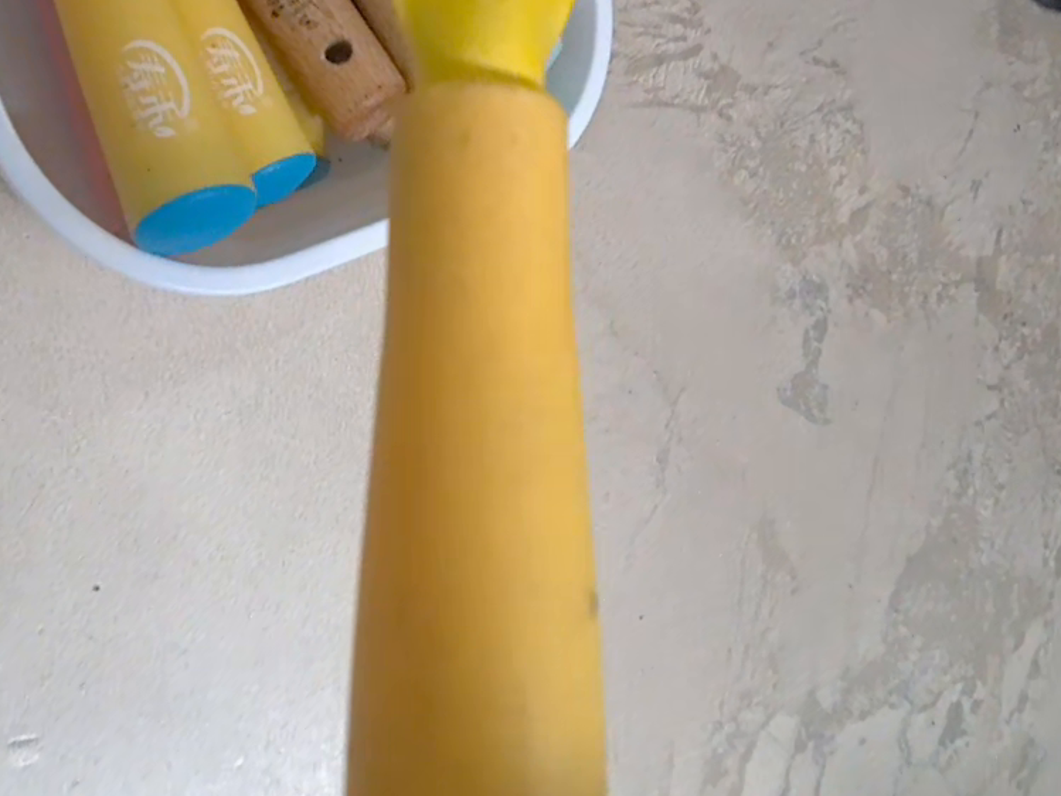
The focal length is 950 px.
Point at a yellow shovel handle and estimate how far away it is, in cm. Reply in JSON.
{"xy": [503, 793], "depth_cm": 7.3}
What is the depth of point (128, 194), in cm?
18.8
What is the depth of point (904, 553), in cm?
41.7
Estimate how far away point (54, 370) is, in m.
0.241
